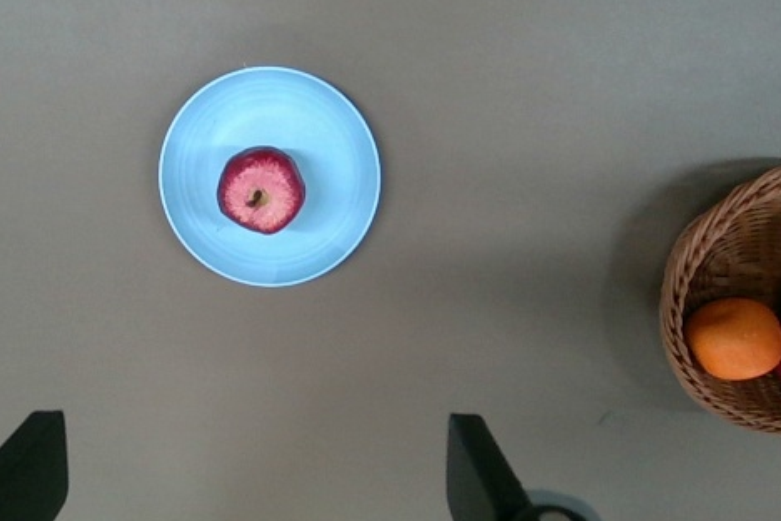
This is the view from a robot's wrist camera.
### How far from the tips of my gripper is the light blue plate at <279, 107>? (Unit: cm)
The separation between the fingertips and the light blue plate at <279, 107> measures 44.6 cm.

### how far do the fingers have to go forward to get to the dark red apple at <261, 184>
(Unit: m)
The approach depth from the fingertips to the dark red apple at <261, 184> is about 0.363 m.

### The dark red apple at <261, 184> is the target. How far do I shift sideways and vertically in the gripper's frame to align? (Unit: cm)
The sideways and vertical offset from the gripper's axis to the dark red apple at <261, 184> is 1.9 cm to the left and 4.9 cm up.

